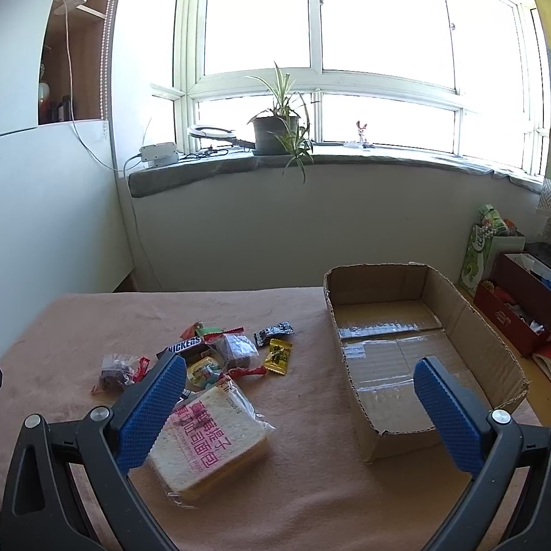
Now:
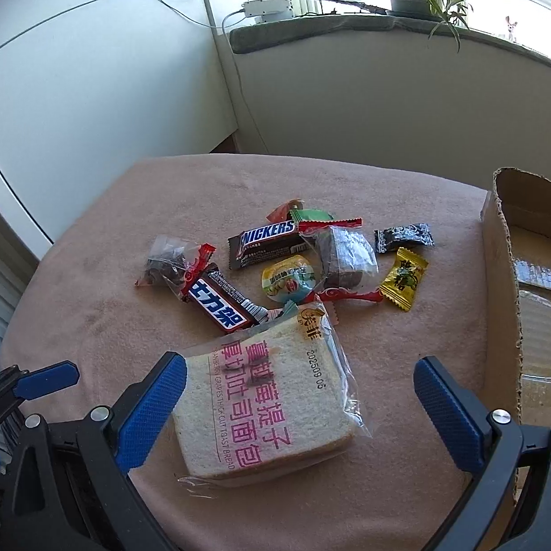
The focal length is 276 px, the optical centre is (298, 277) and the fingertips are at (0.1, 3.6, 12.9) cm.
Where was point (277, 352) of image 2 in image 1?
[209, 406]
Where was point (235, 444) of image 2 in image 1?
[199, 455]
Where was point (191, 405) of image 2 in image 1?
[161, 450]
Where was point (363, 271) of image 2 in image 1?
[249, 356]
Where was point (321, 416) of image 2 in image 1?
[245, 432]
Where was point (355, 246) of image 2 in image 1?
[242, 343]
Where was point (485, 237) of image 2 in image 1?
[329, 318]
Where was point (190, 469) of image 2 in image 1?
[173, 488]
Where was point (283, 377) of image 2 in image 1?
[216, 418]
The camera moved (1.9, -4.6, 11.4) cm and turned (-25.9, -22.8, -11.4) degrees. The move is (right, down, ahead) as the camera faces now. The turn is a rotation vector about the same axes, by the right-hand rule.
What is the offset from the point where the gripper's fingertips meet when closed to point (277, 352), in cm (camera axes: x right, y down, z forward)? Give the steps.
In image 1: (209, 406)
Lens distortion: too large to triangulate
Depth by eye: about 14.4 cm
Right of the camera = (x - centre x) * depth / focal length = (277 - 298) * 14.4 / 276 = -1.1 cm
Down from the camera = (y - centre y) * depth / focal length = (352 - 277) * 14.4 / 276 = 3.9 cm
Offset = (right, down, depth) - fingertips = (-1.1, 3.9, 14.4) - (0.1, 3.6, 12.9) = (-1.2, 0.3, 1.5) cm
Is that point where the fingertips would close? maybe
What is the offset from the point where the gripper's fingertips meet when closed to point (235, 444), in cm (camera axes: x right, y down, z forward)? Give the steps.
In image 1: (199, 455)
Lens distortion: too large to triangulate
Depth by eye: about 11.7 cm
Right of the camera: about -3.1 cm
Down from the camera: about 8.4 cm
Offset = (right, down, depth) - fingertips = (-3.1, 8.4, 11.7) - (0.1, 3.6, 12.9) = (-3.2, 4.8, -1.2) cm
Is that point where the fingertips would close? no
